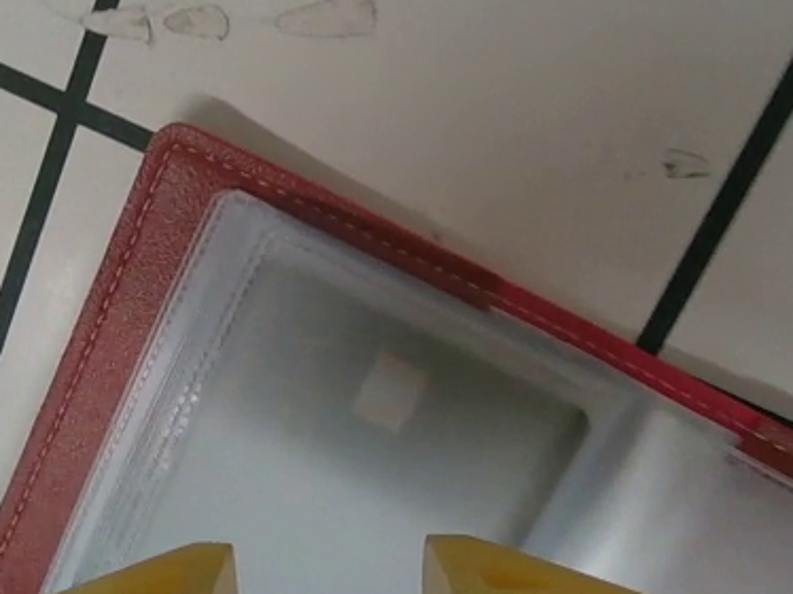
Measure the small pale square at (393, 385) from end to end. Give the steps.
Physical span ≈ 1.1 cm
Opposite edges: (375, 423), (406, 361)
Span in pixels = √((406 − 375)² + (423 − 361)²) = 69 px
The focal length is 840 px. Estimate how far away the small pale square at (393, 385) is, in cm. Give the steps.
Depth = focal length × physical span ÷ span in pixels = 840 × 1.1 ÷ 69 = 13.4 cm
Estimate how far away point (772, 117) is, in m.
0.119
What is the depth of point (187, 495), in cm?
14.1
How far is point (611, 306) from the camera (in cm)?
12.9
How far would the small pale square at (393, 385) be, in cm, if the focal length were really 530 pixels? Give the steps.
Depth = focal length × physical span ÷ span in pixels = 530 × 1.1 ÷ 69 = 8.4 cm
